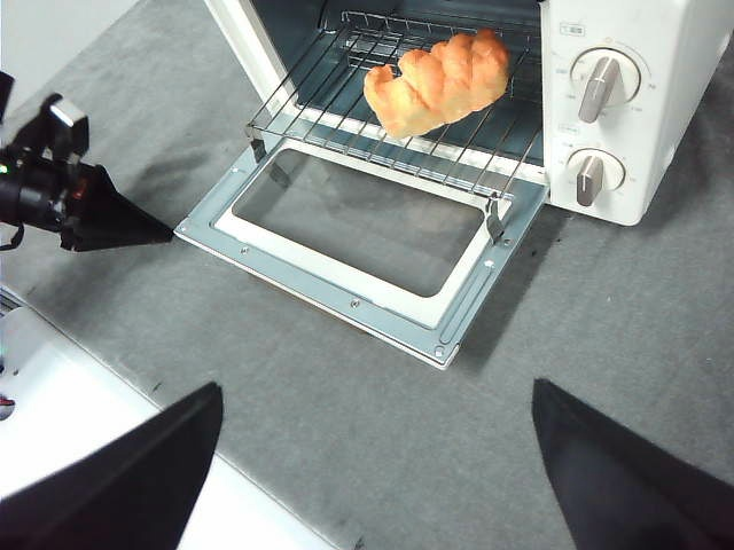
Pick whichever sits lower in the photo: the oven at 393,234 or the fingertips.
The fingertips are lower in the photo.
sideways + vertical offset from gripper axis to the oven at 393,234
It's 1.6 cm right and 6.2 cm down in the gripper's frame.
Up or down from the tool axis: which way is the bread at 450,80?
Shift up.
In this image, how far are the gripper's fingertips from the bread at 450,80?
I estimate 30.3 cm.
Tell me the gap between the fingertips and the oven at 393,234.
approx 34.6 cm
